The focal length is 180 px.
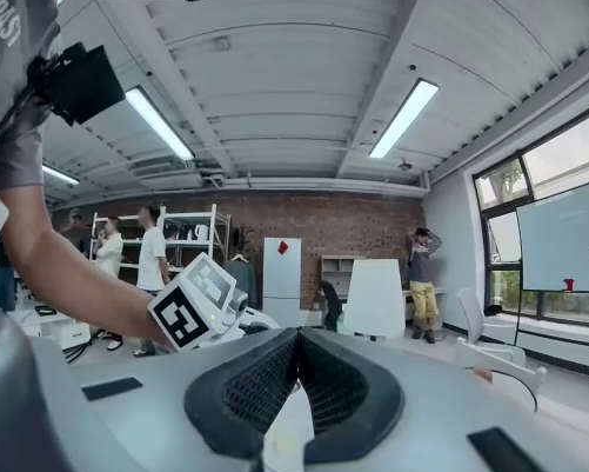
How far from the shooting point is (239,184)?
2.964 metres

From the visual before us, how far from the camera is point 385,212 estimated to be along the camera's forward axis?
311.9 cm

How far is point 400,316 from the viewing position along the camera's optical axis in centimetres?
38.1

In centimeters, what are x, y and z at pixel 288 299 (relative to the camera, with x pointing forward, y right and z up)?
(247.5, -8.7, -91.8)

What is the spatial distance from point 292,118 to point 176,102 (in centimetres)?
132.3

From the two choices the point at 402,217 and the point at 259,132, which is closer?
the point at 259,132

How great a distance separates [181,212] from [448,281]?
5.050 m

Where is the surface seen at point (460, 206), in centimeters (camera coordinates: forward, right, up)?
(223.6, 268.0, 50.3)

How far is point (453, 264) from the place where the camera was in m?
2.349

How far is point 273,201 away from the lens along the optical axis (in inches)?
124.48

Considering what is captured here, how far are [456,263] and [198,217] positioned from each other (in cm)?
420.5

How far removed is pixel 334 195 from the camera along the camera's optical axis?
3164 mm

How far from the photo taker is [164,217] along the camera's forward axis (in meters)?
2.336

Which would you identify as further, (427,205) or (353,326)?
(427,205)

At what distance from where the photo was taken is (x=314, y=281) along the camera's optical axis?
2.958m

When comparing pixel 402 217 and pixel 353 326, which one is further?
pixel 402 217

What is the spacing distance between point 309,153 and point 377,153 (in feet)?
3.523
